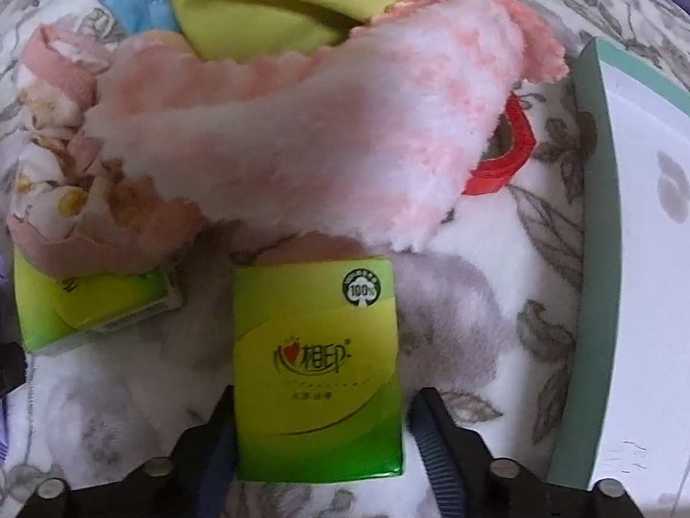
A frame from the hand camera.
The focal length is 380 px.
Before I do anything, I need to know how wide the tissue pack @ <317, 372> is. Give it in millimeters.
Looks like 45 millimetres.
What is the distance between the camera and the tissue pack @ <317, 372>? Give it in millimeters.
Depth: 102 millimetres.
